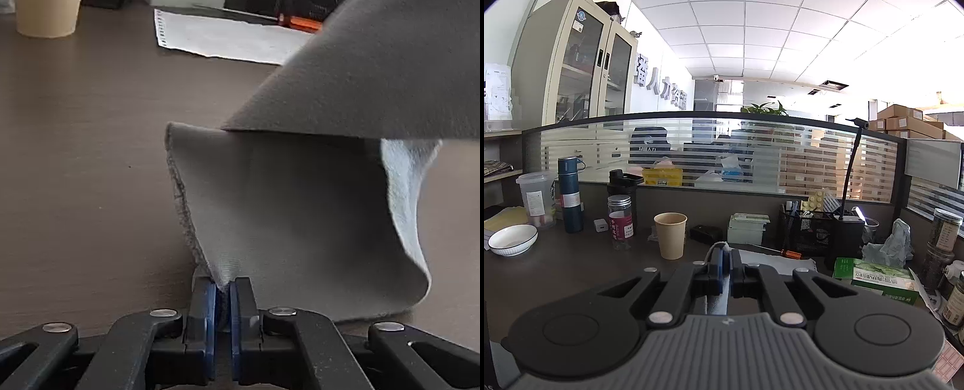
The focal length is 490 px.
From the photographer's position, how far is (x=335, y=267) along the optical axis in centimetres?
18.8

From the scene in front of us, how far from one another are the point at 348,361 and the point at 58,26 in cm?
38.5

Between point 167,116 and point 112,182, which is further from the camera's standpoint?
point 167,116

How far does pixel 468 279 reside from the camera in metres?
0.219

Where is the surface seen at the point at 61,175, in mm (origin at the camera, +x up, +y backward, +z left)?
(9, -224, 85)

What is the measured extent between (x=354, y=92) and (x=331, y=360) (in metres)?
0.093

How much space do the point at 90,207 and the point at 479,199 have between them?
0.764 feet

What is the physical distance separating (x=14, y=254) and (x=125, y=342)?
0.357ft

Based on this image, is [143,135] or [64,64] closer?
[143,135]

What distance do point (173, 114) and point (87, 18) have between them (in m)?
0.215

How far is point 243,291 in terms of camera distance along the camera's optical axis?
125mm

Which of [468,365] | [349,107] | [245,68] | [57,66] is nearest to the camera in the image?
[468,365]

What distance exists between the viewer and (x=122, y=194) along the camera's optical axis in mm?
221

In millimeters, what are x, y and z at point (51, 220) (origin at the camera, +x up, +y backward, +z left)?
(-11, -197, 79)

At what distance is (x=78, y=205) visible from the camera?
0.208 m

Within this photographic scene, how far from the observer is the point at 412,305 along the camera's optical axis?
18.9 cm

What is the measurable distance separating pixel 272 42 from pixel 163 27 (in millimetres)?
109

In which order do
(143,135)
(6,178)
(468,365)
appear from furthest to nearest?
(143,135) > (6,178) > (468,365)

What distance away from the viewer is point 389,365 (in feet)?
0.279

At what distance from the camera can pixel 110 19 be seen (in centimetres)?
45.3

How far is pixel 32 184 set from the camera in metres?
0.214

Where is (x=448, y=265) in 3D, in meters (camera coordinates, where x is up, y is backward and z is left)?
(-0.035, -0.224, -0.102)

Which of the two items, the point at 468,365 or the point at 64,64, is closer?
the point at 468,365
